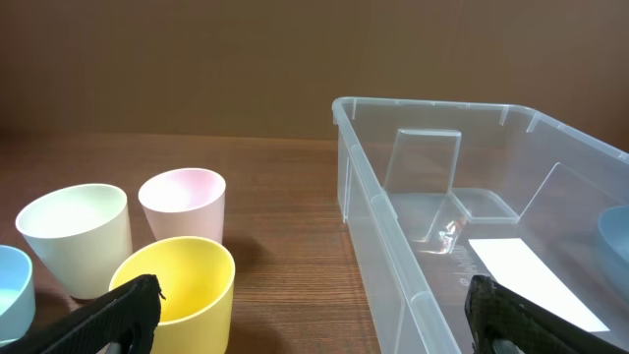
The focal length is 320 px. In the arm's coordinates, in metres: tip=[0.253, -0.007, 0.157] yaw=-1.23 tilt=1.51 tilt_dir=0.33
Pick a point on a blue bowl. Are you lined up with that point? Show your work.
Blue bowl: pixel (16, 265)
Spot straight below the gripper: below the picture
Offset right in the picture ≈ -0.242 m
Offset up in the picture ≈ 0.129 m
Picture right, in the arm's axes = (cos(yaw), sin(yaw)) = (cos(-1.23), sin(-1.23)) = (0.334, -0.942)
Picture up, in the arm's axes = (-sin(yaw), cos(yaw)) = (0.942, 0.334)
Move = offset right · picture right + offset up · picture up = -0.242 · (0.334, -0.942) + 0.129 · (0.942, 0.334) = (0.041, 0.271) m
New position = tip + move = (0.253, -0.007) + (0.041, 0.271) = (0.294, 0.264) m
Length of the move = √(0.041² + 0.271²) = 0.274 m
Lined up (within 0.02 m)? 0.274 ≥ 0.02, so no
